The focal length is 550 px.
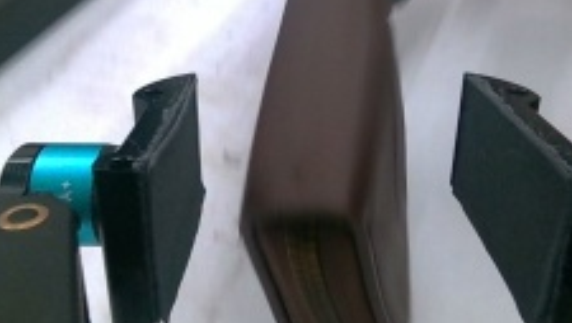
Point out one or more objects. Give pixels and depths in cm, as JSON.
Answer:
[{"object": "pouch", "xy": [339, 138], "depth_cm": 11.0}]

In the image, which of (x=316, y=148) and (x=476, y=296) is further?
(x=476, y=296)

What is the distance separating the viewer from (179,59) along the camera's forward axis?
257 mm

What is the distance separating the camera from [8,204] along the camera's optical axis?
7.0cm

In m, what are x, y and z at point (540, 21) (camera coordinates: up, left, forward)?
(0.073, -0.132, 0.281)

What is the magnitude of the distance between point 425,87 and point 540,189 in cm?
16.9

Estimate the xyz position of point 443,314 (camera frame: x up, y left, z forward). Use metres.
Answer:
(-0.046, -0.048, 0.173)

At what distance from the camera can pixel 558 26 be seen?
279 millimetres

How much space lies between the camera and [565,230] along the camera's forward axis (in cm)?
7.7

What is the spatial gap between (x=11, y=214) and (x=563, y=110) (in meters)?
0.228

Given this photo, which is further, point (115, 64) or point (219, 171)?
point (115, 64)

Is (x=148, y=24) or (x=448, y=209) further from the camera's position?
(x=148, y=24)

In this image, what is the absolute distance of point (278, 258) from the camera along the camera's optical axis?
11.1 cm

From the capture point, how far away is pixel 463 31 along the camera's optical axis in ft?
0.901

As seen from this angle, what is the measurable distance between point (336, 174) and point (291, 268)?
22 millimetres

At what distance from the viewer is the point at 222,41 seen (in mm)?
267

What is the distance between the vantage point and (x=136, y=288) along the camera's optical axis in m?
0.082
